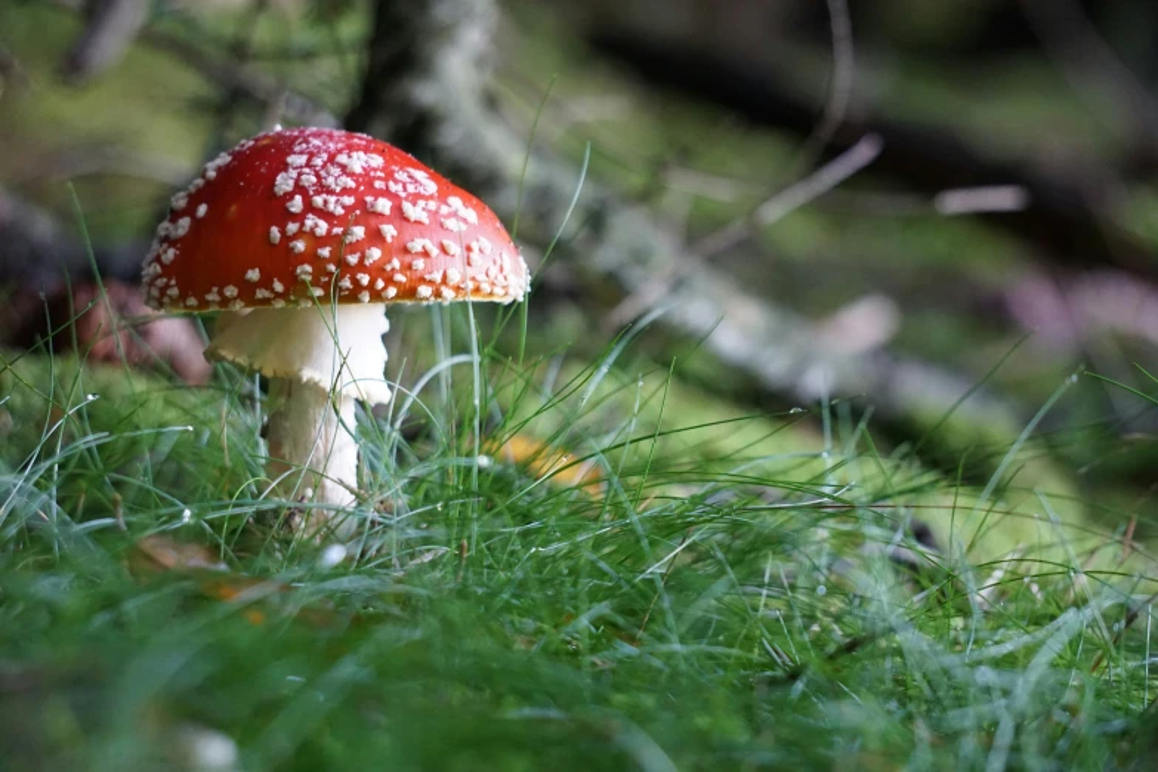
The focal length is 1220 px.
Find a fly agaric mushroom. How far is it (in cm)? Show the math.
Location: (321, 277)
Edges: (268, 472), (386, 144)
Span in the image = √((386 - 268)² + (472 - 144)²) = 349 px
Physical span ≈ 8.7 cm
Distance from the camera = focal length × physical span / span in the image = 1220 × 8.7 / 349 = 30.4 cm
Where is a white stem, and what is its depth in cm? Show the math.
Location: (309, 389)
Edges: (298, 309), (339, 531)
Span in the image = √((339 - 298)² + (531 - 309)²) = 226 px
Physical span ≈ 6.2 cm
Distance from the camera = focal length × physical span / span in the image = 1220 × 6.2 / 226 = 33.5 cm
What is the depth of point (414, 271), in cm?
29.9
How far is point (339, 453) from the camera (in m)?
0.347
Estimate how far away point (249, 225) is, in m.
0.296
